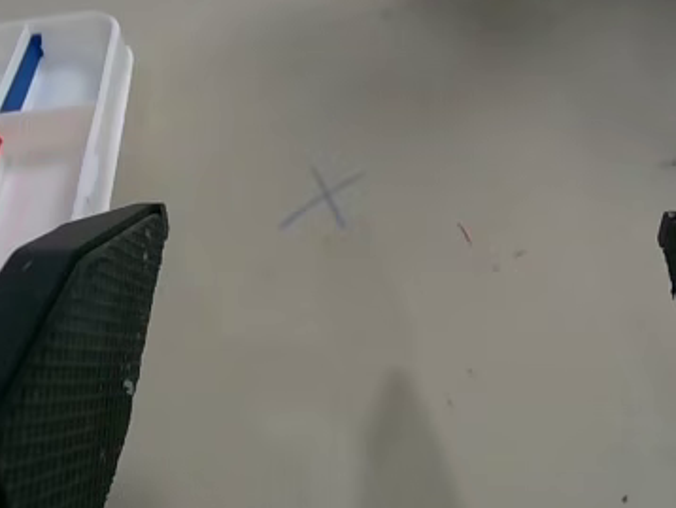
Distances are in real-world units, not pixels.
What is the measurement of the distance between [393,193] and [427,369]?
0.208 ft

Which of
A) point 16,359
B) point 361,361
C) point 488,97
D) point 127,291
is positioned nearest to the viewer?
point 16,359

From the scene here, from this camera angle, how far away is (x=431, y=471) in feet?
0.546

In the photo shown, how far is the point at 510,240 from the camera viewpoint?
0.210 meters

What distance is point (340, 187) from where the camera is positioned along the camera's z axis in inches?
9.11

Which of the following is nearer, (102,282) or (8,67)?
(102,282)

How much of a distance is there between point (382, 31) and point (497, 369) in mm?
161

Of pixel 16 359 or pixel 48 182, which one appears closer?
pixel 16 359

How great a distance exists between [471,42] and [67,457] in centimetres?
24.4

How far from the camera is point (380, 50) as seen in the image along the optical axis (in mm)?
282

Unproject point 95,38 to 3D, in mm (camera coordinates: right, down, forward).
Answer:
(-95, -85, 290)

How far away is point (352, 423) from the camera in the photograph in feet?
0.576

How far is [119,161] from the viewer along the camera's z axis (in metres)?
0.248

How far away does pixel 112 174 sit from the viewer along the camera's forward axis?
0.777 feet

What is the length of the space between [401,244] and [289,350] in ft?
0.149

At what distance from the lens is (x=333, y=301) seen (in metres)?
0.201

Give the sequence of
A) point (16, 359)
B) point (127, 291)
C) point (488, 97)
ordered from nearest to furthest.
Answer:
1. point (16, 359)
2. point (127, 291)
3. point (488, 97)

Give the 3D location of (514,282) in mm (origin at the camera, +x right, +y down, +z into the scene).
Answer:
(47, 7, 200)

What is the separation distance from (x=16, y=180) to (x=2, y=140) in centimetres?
1.8

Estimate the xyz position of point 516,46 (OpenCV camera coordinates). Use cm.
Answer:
(6.8, -7.9, 27.7)

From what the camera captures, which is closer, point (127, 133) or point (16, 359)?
point (16, 359)

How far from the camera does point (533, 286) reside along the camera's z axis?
19.9 centimetres
